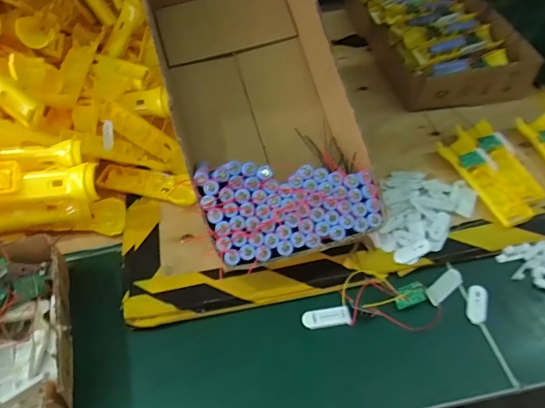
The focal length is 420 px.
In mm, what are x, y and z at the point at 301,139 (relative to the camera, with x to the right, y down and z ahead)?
(41, -91, 595)

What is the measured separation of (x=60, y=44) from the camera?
674 mm

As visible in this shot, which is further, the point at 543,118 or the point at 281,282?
the point at 543,118

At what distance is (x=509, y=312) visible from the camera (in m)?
0.54

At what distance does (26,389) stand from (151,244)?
0.22 meters

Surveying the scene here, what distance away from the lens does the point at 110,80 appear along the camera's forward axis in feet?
2.17

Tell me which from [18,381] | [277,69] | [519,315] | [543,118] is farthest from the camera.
[543,118]

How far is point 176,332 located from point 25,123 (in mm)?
348

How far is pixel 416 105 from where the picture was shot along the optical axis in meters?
0.73

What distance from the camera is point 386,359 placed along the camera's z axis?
1.644 ft

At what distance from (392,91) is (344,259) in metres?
0.37

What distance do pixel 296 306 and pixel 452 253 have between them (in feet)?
0.73

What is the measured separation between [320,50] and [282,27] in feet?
0.33

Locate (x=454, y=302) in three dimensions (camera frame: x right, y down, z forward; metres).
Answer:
(0.224, 0.121, 0.533)

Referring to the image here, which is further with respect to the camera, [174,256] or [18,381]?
[174,256]

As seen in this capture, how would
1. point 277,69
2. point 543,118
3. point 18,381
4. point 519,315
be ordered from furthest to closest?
point 543,118
point 277,69
point 519,315
point 18,381

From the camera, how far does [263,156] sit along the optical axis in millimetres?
590

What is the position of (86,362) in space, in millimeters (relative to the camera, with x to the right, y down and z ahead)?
(-218, 185, 488)

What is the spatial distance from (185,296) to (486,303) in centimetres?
37.3

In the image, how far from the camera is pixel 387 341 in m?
0.51

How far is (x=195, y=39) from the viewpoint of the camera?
0.63m

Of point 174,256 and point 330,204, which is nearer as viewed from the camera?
point 330,204

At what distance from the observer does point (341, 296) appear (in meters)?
0.54
